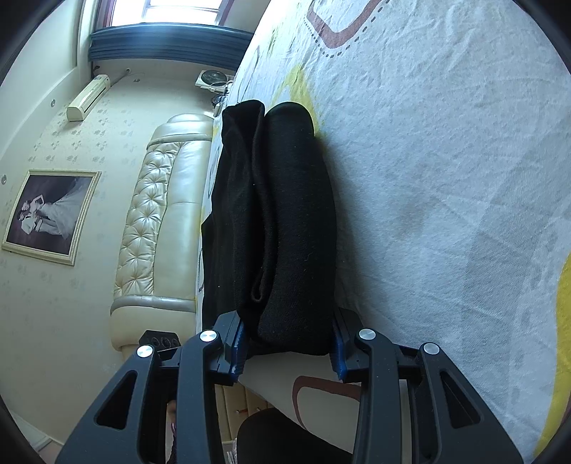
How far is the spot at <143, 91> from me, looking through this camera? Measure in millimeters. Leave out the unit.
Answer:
1701
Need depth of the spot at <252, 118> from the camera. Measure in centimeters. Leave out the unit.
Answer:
15.1
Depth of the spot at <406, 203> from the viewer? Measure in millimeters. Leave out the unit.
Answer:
79
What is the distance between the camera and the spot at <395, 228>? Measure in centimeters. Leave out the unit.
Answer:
8.3
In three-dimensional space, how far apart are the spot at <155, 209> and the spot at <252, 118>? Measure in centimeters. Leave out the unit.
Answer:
128.7
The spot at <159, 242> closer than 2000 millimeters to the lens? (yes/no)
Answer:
yes
